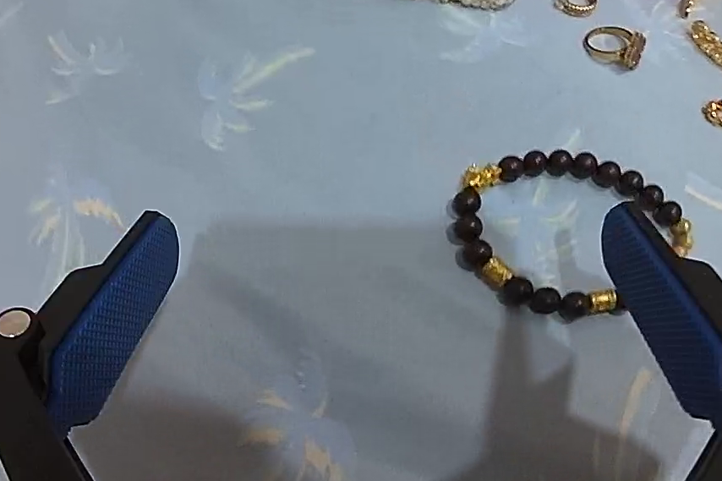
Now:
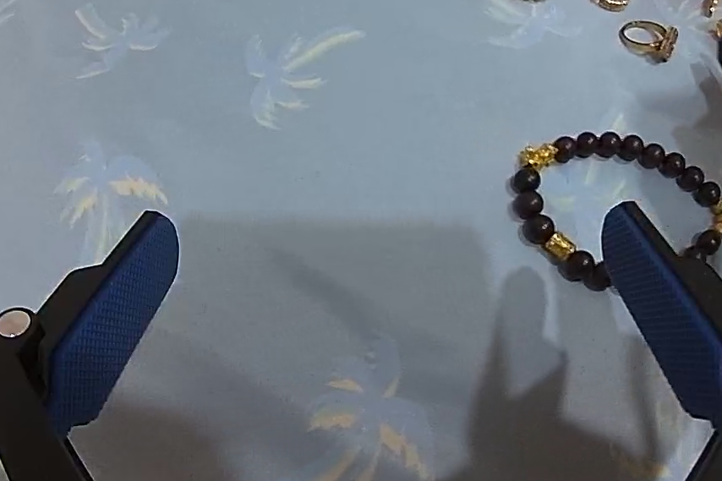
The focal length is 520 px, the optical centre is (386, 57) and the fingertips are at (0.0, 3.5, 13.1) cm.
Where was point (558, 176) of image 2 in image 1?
[503, 196]
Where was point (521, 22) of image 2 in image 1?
[477, 33]
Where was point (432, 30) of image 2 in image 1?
[383, 45]
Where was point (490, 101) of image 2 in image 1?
[437, 120]
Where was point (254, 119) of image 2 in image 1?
[204, 142]
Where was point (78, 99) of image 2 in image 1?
[47, 123]
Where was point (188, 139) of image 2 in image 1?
[143, 161]
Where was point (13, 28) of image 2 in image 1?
out of view
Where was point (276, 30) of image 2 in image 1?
[230, 51]
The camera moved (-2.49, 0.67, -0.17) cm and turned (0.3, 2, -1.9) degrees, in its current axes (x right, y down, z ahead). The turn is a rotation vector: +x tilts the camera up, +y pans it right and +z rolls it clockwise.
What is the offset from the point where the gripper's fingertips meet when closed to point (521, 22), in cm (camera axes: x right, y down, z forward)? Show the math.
Same point in image 1: (477, 33)
Lens distortion: small
Without the rotation = (477, 33) rotated by (-0.3, -2, 1.9) degrees = (459, 39)
Disparity in x = 459 − 521 = -62 px
Pixels from centre = 459 − 386 = 73 px
Depth = (focal length × move right − pixels from centre × move ahead) ÷ disparity = (520 × (-2.49) − 73 × (-0.17)) ÷ (-62) = (-1294.8 − (-12.41)) ÷ (-62) = -1282.39 ÷ (-62) = 20.7 cm
Right of the camera ≈ 5.5 cm
Down from the camera ≈ -1.4 cm
From the fingertips = (right, down, depth) − fingertips = (5.5, -1.4, 20.7) − (0.0, 3.5, 13.1) = (5.5, -4.9, 7.6) cm
Between the fingers? no
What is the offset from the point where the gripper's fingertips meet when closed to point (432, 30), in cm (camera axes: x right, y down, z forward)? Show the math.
Same point in image 1: (383, 45)
Lens distortion: small
Without the rotation = (383, 45) rotated by (-0.3, -2, 1.9) degrees = (365, 47)
Disparity in x = 365 − 432 = -67 px
Pixels from centre = 365 − 386 = -21 px
Depth = (focal length × move right − pixels from centre × move ahead) ÷ disparity = (520 × (-2.49) − (-21) × (-0.17)) ÷ (-67) = (-1294.8 − 3.57) ÷ (-67) = -1298.37 ÷ (-67) = 19.4 cm
Right of the camera = (x − centre x) × depth ÷ focal length = (432 − 386) × 19.4 ÷ 520 = 1.7 cm
Down from the camera = (y − centre y) × depth ÷ focal length = (30 − 57) × 19.4 ÷ 520 = -1.0 cm
From the fingertips = (right, down, depth) − fingertips = (1.7, -1.0, 19.4) − (0.0, 3.5, 13.1) = (1.7, -4.5, 6.3) cm
Between the fingers? no
